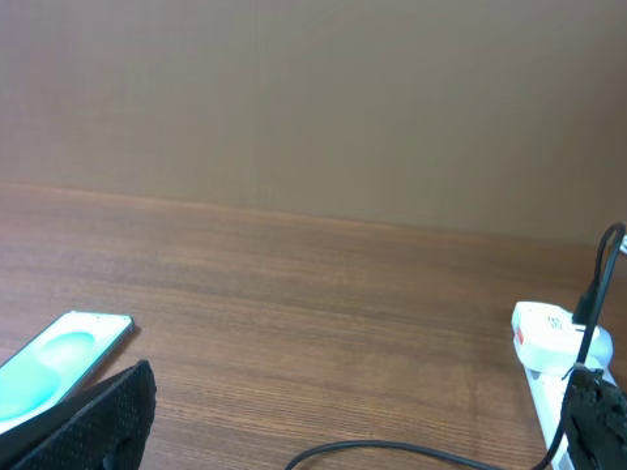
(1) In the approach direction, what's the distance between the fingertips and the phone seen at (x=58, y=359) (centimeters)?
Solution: Approx. 19.0 cm
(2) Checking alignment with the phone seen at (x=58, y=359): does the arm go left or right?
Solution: Left
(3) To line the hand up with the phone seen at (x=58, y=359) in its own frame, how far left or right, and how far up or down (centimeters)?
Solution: Left 24.2 cm, then down 15.9 cm
